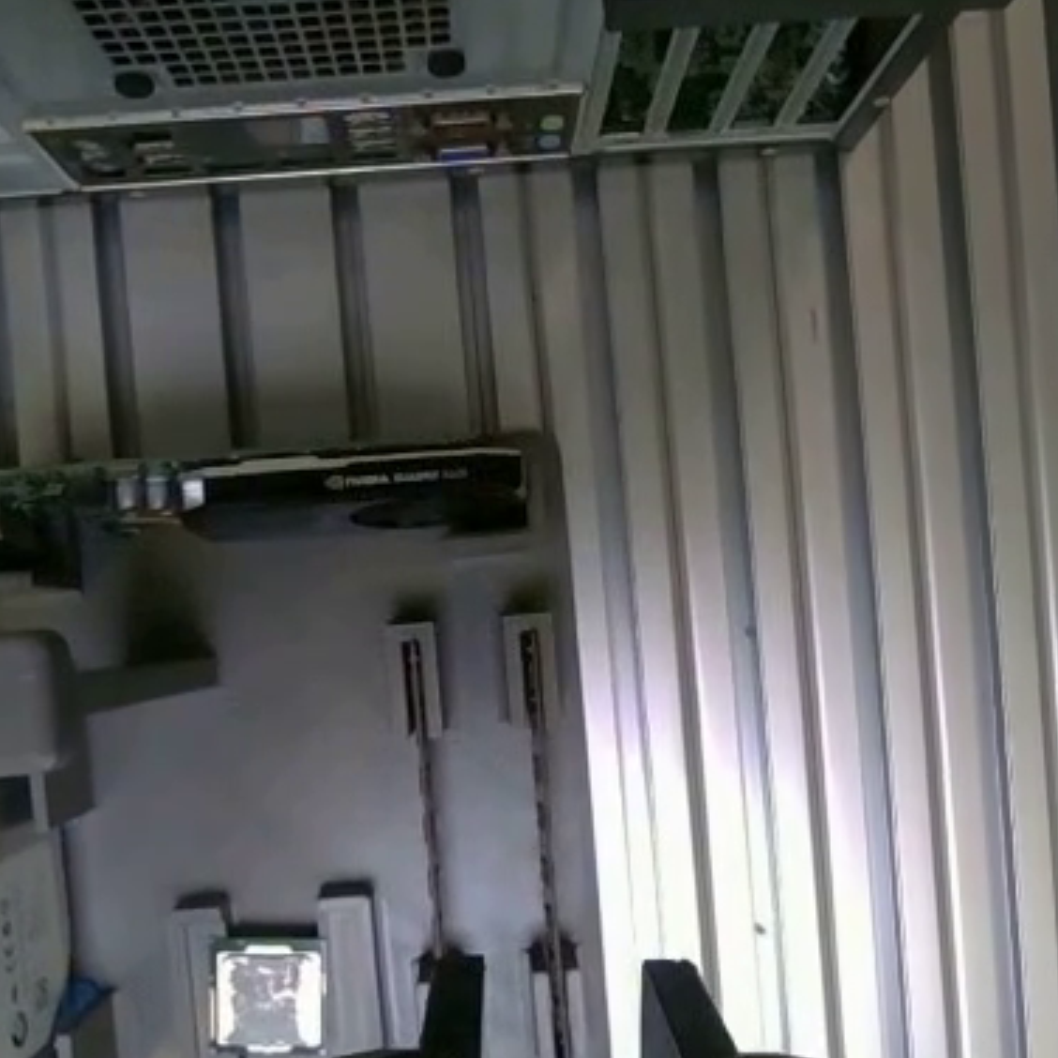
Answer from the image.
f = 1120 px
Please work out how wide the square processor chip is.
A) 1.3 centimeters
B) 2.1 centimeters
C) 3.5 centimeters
C
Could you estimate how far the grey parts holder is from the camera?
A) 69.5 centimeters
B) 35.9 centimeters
B
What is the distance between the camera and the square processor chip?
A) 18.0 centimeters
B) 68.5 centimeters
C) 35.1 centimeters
C
